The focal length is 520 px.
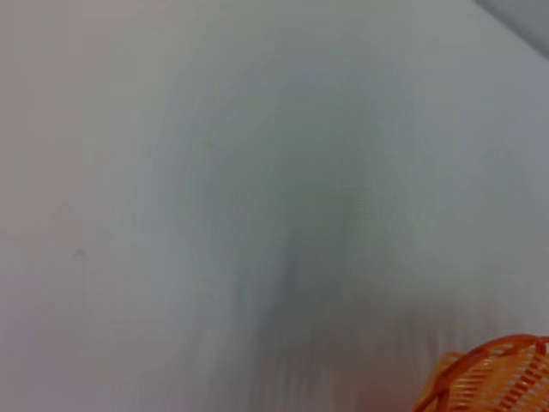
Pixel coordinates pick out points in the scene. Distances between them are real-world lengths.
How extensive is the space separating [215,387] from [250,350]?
20 mm

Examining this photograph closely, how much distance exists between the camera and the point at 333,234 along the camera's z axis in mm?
241

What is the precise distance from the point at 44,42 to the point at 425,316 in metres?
0.212

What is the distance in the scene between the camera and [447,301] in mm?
281

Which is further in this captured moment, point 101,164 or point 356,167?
point 356,167

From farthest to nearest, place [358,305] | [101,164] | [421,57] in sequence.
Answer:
1. [421,57]
2. [358,305]
3. [101,164]

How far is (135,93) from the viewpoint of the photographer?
0.645 ft

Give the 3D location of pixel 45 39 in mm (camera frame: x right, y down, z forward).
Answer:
(-77, -59, 183)

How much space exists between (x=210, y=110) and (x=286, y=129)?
0.130 ft

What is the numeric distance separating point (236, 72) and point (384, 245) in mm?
111

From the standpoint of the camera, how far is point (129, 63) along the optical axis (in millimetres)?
199

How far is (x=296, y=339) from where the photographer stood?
0.710ft

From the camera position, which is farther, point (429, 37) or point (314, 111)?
point (429, 37)

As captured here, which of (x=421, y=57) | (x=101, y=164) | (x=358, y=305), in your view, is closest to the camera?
(x=101, y=164)

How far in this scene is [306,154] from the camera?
24.2 cm

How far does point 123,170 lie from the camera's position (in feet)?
0.614

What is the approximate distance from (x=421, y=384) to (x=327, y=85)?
0.155 m

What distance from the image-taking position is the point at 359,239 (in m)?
0.251

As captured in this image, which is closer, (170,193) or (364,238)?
(170,193)

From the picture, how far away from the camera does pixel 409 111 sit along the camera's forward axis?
0.972ft

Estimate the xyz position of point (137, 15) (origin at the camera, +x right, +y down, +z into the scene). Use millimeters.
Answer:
(-51, -76, 206)

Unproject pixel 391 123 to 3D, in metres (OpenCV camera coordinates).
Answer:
(0.067, -0.046, 0.284)

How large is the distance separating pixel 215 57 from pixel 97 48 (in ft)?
0.165
